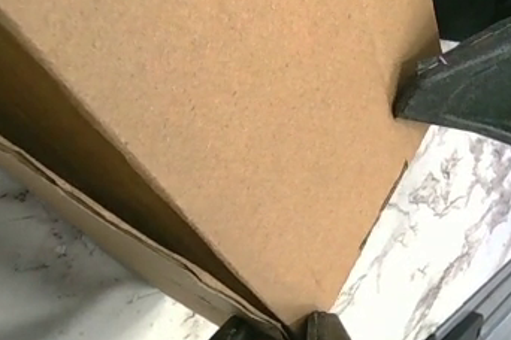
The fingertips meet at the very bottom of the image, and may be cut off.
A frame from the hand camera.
Q1. Estimate how far from the lens the box located at x=180, y=58 is. (in centimetres)
A1. Approximately 8.3 cm.

Q2. Where does the box located at x=180, y=58 sit laterally compared with the fingertips (centimetres)?
A2. 1.1 cm to the left.

